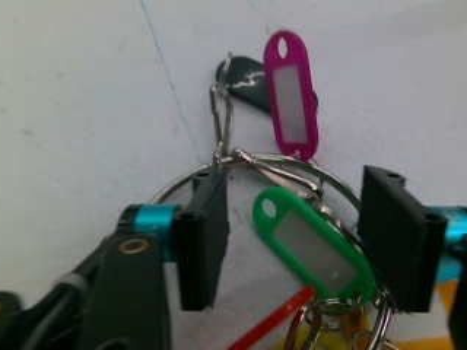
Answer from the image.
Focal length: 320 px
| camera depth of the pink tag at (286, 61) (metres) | 0.11 |
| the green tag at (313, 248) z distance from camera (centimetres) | 10 |
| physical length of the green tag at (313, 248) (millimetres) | 47 |
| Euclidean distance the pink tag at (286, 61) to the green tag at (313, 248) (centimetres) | 7 |
